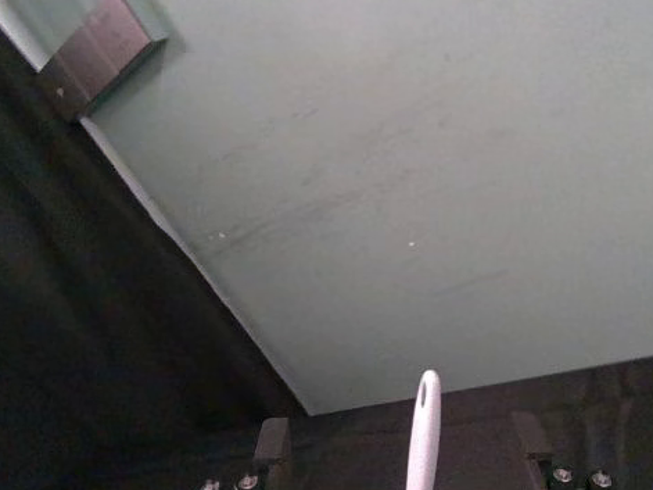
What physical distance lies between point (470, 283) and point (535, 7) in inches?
15.41

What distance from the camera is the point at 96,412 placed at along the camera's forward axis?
0.942 metres

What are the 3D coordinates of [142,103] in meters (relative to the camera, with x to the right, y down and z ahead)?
(-0.294, -0.227, 0.887)

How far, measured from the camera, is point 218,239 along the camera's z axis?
980 millimetres

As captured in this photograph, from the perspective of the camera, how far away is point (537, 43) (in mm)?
595

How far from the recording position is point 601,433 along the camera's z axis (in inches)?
14.33

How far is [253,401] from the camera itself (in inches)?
41.05

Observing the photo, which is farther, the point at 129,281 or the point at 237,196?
the point at 129,281

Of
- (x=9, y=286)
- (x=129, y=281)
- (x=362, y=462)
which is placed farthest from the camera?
(x=129, y=281)

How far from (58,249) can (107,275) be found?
8.6cm

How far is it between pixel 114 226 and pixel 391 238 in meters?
0.477

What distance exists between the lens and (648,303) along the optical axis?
0.703 metres

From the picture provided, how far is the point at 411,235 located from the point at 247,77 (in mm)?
328

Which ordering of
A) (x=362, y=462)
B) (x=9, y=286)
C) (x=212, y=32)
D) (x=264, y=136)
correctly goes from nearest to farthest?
(x=362, y=462)
(x=212, y=32)
(x=264, y=136)
(x=9, y=286)

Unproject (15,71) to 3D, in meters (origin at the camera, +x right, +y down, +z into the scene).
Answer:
(-0.492, -0.276, 0.889)

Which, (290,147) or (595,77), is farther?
(290,147)

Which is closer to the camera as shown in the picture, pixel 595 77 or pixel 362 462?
pixel 362 462

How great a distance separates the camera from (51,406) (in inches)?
35.58

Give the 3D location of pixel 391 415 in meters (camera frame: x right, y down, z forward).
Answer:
(0.064, 0.166, 0.530)

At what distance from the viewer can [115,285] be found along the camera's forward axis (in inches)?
37.78

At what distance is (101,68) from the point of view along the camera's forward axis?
32.77 inches

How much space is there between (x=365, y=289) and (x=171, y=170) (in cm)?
38.5

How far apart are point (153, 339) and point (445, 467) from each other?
690 millimetres
